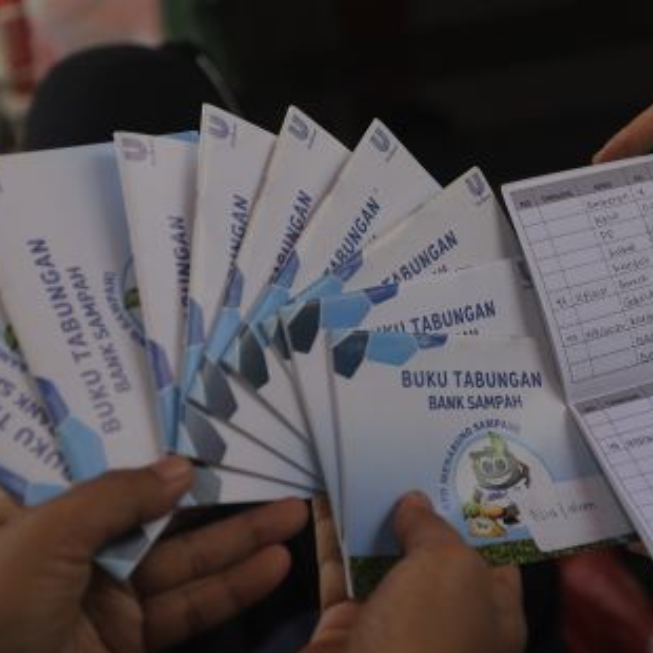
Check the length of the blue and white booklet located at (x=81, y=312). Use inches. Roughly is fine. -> 6 inches
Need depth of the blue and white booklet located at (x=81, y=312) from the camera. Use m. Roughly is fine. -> 0.64 metres
